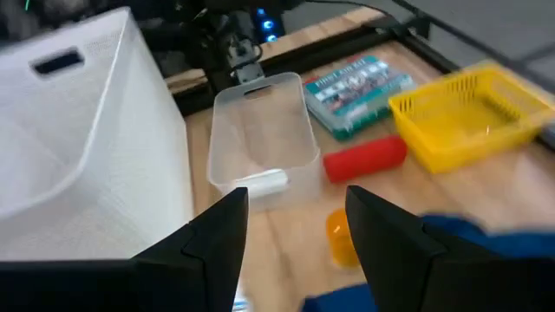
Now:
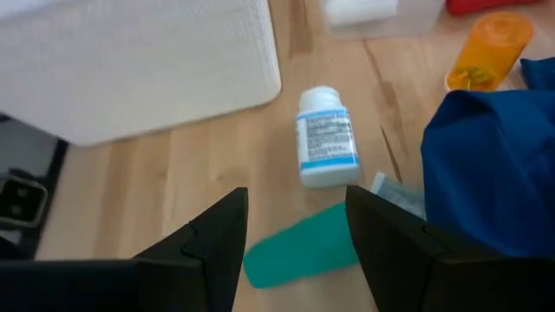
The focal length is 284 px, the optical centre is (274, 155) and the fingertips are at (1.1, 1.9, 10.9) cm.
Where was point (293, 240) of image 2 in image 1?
out of view
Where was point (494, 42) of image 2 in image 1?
[342, 232]
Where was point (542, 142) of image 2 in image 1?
out of view
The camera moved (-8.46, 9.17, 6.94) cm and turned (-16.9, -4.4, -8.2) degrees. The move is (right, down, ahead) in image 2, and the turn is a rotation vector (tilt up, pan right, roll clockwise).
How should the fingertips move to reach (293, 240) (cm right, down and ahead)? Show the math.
Match in image 1: out of view, so can't triangulate
Depth ≈ 22.9 cm
Right of the camera = (x - centre x) * depth / focal length = (293 - 274) * 22.9 / 284 = 1.5 cm
Down from the camera = (y - centre y) * depth / focal length = (240 - 155) * 22.9 / 284 = 6.9 cm
Offset = (right, down, depth) - fingertips = (1.5, 6.9, 22.9) - (1.1, 1.9, 10.9) = (0.4, 5.0, 12.0) cm
Would closing now pinch that exact spot? no
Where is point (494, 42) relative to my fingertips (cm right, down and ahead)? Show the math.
Match in image 1: (342, 232)
Lens distortion: small
With the camera's turn undone = (342, 232) rotated by (16.9, 4.4, 8.2) degrees = (357, 158)
Parallax in x = 357 - 494 = -137 px
Pixels from centre = 357 - 274 = 83 px
Depth = (focal length * move right - pixels from centre * move ahead) / parallax = (284 * (-8.46) - 83 * 6.94) / (-137) = (-2402.64 - 576.02) / (-137) = -2978.66 / (-137) = 21.7 cm
Right of the camera ≈ 17.1 cm
Down from the camera ≈ -8.9 cm
Offset = (right, down, depth) - fingertips = (17.1, -8.9, 21.7) - (1.1, 1.9, 10.9) = (16.0, -10.8, 10.8) cm
Would closing now pinch that exact spot? no
